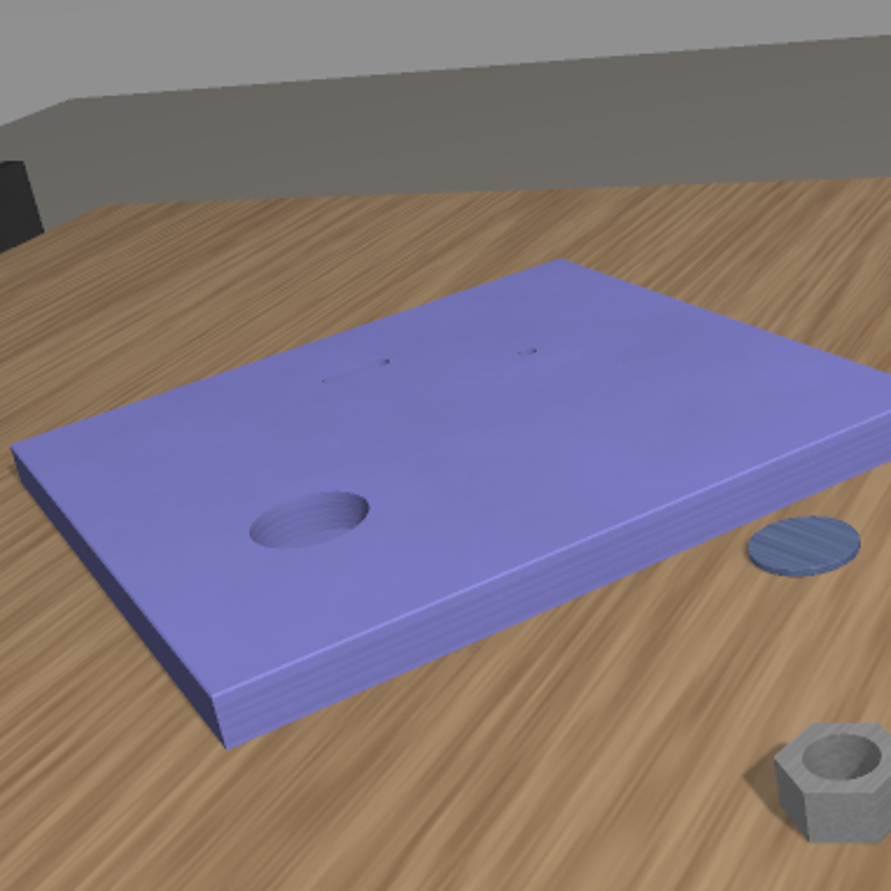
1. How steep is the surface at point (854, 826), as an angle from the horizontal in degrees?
90°.
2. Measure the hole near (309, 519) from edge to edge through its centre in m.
0.03 meters.
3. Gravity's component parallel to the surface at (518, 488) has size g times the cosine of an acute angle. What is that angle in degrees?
90°.
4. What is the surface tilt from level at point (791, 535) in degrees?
0°.
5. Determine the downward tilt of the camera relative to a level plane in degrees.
23°.
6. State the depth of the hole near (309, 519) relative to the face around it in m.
0.01 meters.
